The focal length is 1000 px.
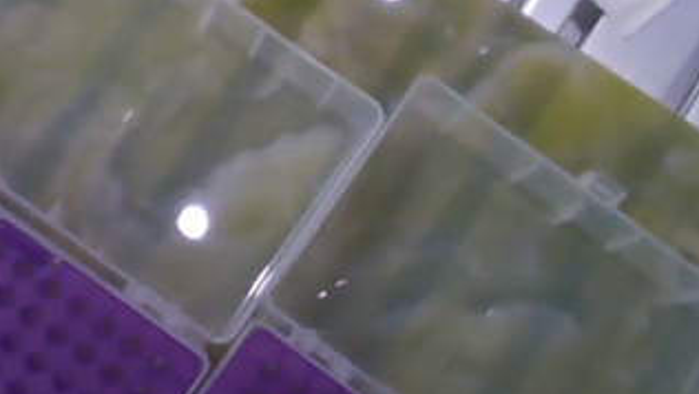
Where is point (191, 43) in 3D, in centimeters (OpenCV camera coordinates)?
(-4.9, -4.8, 30.7)

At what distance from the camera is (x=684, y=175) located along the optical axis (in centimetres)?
32.5

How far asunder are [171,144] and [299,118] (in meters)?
0.041

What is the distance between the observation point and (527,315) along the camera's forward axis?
0.316 meters

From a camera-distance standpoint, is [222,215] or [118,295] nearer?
[118,295]

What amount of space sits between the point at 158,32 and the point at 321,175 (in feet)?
0.223

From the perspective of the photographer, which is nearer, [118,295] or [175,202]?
[118,295]

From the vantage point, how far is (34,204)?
0.980ft

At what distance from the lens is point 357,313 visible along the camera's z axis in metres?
0.309

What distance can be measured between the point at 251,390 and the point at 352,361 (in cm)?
5.5

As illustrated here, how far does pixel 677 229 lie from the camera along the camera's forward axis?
1.062 ft

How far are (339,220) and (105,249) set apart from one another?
7.3cm

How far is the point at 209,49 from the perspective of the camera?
308 mm

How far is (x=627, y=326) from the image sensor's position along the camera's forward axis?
0.320 metres

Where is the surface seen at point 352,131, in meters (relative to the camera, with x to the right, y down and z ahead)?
(0.001, -0.020, 0.312)

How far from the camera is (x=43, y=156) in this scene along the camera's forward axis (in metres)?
0.300

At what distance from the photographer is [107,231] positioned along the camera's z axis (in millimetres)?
301

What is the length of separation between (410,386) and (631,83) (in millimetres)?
118

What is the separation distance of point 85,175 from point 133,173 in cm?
1.5

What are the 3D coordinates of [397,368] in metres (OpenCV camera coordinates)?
(0.014, 0.052, 0.310)

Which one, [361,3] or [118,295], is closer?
[118,295]
